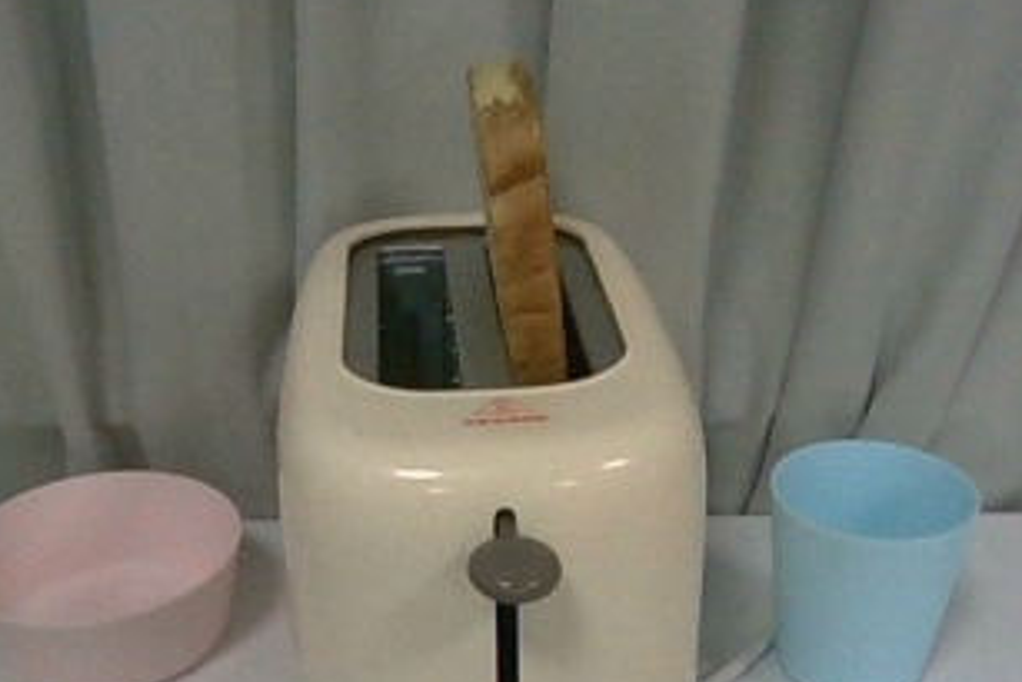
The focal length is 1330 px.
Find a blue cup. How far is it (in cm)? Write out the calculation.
Position in the image: (877, 640)
Edge pixels: (775, 545), (947, 597)
Apparent span = √((947 − 775)² + (597 − 545)²) = 180 px
True span ≈ 6.3 cm
Distance from the camera = focal length × true span / apparent span = 1330 × 6.3 / 180 = 46.5 cm
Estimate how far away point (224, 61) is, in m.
0.49
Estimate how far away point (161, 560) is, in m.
0.59
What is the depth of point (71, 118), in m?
0.52
